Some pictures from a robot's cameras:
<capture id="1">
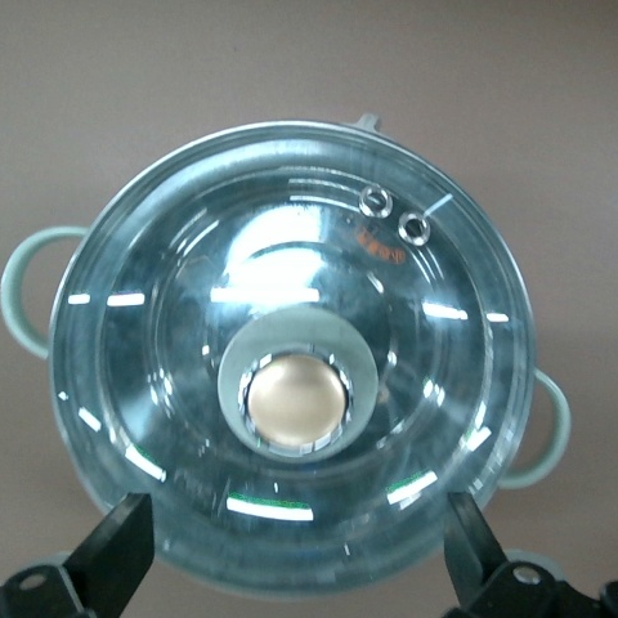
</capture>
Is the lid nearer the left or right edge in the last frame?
Left.
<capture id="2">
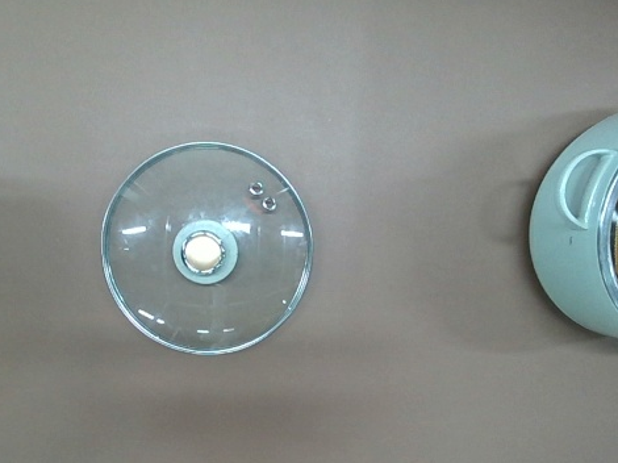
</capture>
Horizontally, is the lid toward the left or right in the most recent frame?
Left.
